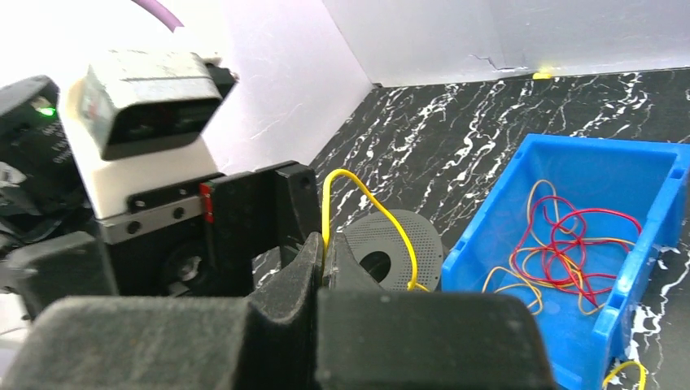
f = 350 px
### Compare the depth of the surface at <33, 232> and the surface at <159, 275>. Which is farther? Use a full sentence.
As for the surface at <33, 232> and the surface at <159, 275>, the farther away is the surface at <33, 232>.

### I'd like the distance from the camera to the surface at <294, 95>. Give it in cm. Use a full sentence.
The photo places the surface at <294, 95> at a depth of 87.7 cm.

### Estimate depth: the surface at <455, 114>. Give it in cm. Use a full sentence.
The estimated depth of the surface at <455, 114> from the camera is 71.5 cm.

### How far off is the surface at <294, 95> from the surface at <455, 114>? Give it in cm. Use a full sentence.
A straight line from the surface at <455, 114> to the surface at <294, 95> would be 39.6 cm long.

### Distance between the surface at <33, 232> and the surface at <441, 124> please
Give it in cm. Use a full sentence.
The surface at <441, 124> lies at a distance from the surface at <33, 232> of about 66.0 cm.

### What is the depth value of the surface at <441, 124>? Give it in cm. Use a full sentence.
The surface at <441, 124> has a depth from the camera of 71.7 cm.

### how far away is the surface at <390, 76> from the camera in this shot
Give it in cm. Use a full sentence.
From the viewpoint of this photo, the surface at <390, 76> is 94.1 cm away.

